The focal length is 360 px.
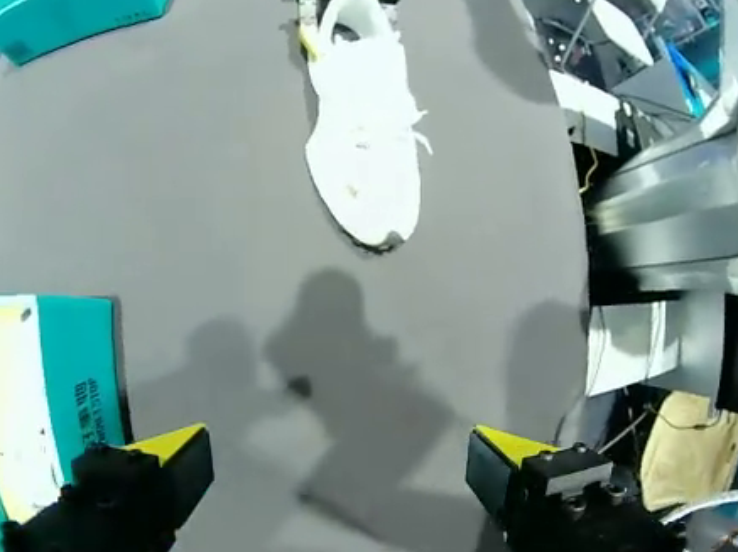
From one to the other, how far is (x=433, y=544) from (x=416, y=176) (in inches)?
18.09

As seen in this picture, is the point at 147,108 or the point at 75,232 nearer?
the point at 75,232

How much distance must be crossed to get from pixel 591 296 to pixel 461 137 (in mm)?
619

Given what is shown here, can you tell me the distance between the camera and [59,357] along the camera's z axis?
0.208m

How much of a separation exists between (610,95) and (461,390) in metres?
1.022

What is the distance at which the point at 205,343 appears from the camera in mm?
343

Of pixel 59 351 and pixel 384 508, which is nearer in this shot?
pixel 59 351

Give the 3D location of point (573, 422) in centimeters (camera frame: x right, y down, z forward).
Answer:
(30.3, 20.8, 43.0)

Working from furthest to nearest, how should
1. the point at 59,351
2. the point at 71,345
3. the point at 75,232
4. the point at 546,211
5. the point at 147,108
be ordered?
the point at 546,211 > the point at 147,108 > the point at 75,232 > the point at 71,345 > the point at 59,351

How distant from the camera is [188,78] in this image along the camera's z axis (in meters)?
0.358

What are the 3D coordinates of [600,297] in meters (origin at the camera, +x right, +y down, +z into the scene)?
(0.590, 0.044, 0.773)

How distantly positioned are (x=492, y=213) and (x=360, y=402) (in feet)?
0.905

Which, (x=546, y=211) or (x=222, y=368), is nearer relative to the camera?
(x=222, y=368)

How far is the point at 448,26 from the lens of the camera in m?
0.442

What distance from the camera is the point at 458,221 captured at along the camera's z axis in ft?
1.356

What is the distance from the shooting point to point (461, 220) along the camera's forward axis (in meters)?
0.414

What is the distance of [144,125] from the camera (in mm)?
343

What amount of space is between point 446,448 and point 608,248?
2.140 ft

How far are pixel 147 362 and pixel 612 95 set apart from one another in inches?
50.56

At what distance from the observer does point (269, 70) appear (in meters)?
0.381

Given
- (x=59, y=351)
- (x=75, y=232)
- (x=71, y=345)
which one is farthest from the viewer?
(x=75, y=232)

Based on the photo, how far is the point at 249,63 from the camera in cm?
37.6

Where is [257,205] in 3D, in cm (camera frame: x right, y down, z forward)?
(-11.9, -7.8, 36.7)
